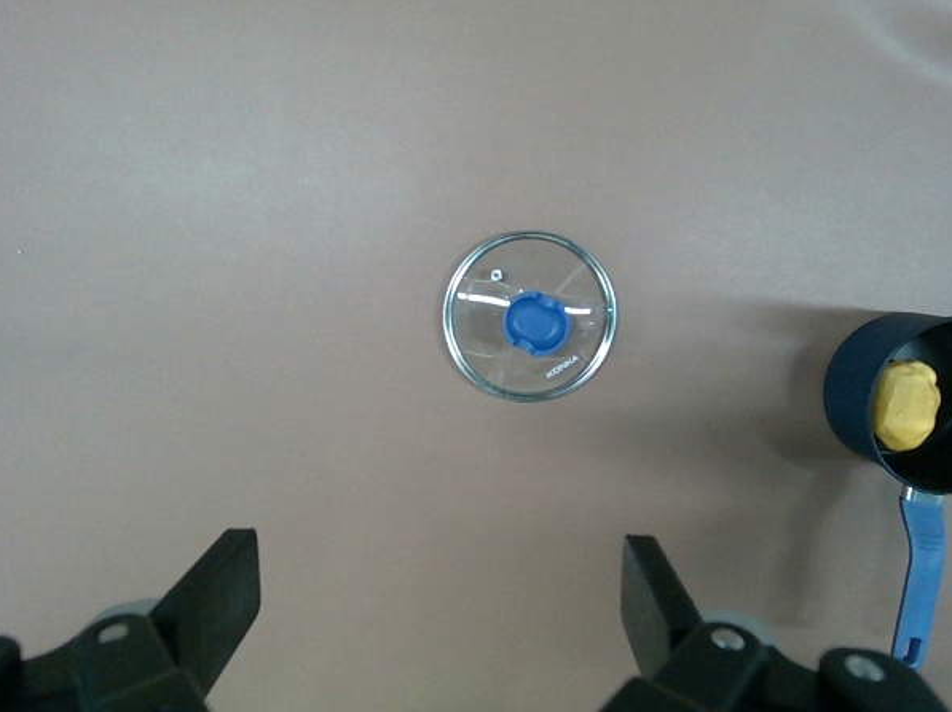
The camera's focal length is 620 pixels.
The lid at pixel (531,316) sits 42 cm from the gripper's fingertips.
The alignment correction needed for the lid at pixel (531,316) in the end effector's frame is 6 cm right and 4 cm up.
